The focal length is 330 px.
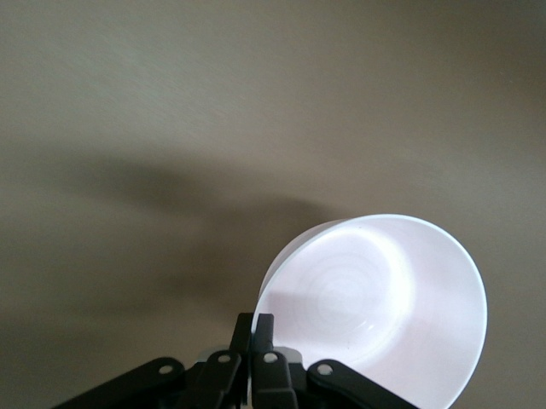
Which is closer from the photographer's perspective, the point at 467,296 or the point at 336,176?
the point at 467,296

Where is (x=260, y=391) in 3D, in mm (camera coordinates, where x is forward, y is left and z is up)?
(92, 4, -51)

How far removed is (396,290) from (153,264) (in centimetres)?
17.5

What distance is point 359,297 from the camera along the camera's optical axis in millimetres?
203

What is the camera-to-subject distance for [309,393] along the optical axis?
0.107 meters

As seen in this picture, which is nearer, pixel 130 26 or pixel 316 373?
pixel 316 373

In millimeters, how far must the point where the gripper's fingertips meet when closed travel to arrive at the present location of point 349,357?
71

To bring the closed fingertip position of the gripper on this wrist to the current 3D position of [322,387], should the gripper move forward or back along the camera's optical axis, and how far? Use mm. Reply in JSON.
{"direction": "back", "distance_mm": 62}

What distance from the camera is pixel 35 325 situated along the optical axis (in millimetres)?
239

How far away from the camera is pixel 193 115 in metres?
0.235

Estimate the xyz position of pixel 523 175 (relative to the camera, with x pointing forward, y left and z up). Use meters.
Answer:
(0.328, -0.248, 0.032)

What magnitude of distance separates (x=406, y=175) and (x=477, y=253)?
4.93 inches

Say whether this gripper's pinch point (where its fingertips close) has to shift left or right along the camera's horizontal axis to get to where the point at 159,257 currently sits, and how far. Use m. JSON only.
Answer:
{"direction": "left", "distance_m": 0.079}

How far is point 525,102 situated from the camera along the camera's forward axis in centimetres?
30.9

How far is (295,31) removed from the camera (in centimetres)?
24.0

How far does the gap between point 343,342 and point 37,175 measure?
0.225 metres

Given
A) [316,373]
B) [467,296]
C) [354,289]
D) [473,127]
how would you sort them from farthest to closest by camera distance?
[473,127], [354,289], [467,296], [316,373]

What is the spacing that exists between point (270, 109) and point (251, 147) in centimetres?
3.2

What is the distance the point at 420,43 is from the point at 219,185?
200mm

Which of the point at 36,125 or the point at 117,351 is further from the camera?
the point at 117,351

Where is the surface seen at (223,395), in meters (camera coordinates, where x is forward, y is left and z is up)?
(0.093, 0.015, -0.053)

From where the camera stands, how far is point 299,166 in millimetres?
265

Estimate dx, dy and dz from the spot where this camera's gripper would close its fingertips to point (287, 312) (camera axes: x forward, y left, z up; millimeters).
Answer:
(30, -17, 1)

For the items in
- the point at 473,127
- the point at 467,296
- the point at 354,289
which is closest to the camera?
the point at 467,296

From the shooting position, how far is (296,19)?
0.782ft

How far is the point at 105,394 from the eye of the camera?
9.7 cm

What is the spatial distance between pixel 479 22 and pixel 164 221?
307mm
